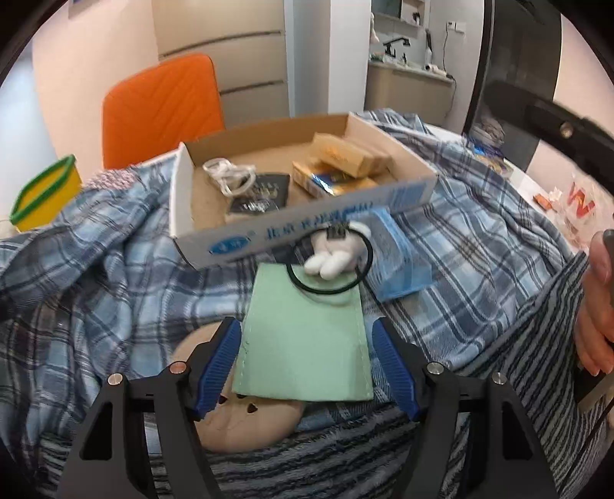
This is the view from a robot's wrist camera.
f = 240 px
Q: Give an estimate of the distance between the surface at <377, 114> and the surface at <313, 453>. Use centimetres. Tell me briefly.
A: Straight line: 51.8 cm.
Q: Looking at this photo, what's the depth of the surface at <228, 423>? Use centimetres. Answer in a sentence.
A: I'd estimate 9.1 cm.
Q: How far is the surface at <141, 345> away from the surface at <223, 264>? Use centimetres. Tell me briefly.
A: approx 9.2 cm
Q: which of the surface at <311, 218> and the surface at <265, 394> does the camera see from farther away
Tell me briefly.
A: The surface at <311, 218>.
